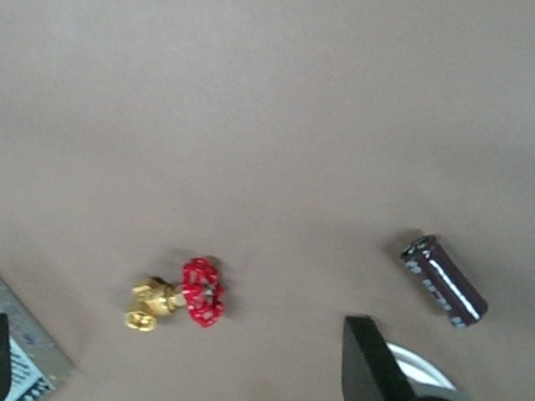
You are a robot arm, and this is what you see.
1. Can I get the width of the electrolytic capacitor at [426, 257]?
approximately 2.4 cm
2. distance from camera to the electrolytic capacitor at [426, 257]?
approximately 39.3 cm
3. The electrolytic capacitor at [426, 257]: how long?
approximately 6.7 cm
